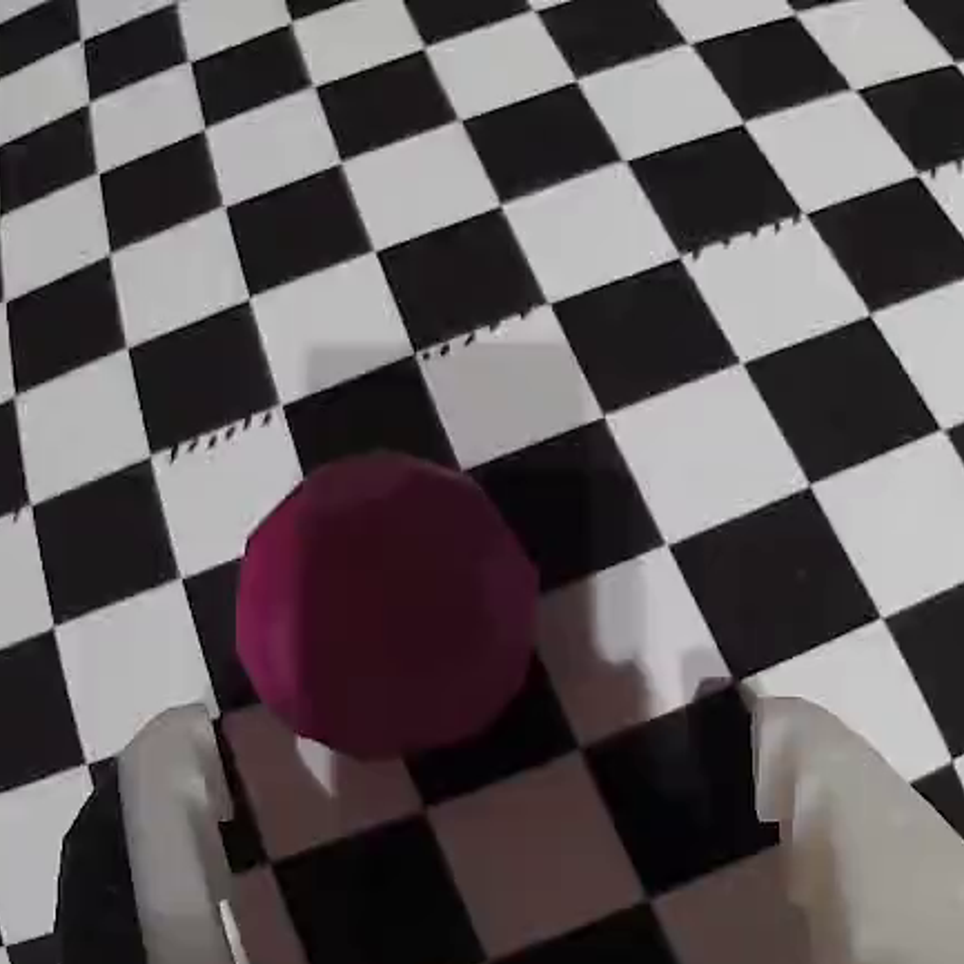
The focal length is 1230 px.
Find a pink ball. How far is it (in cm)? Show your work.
Position in the image: (386, 613)
Endpoints: (373, 758), (399, 456)
Size in pixels = sqrt((399 - 373)^2 + (758 - 456)^2) = 303 px
Physical size ≈ 3.2 cm
Depth = focal length * physical size / size in pixels = 1230 * 3.2 / 303 = 13.0 cm
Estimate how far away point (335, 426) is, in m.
0.161
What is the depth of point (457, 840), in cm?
13.8
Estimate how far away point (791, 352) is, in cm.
16.5
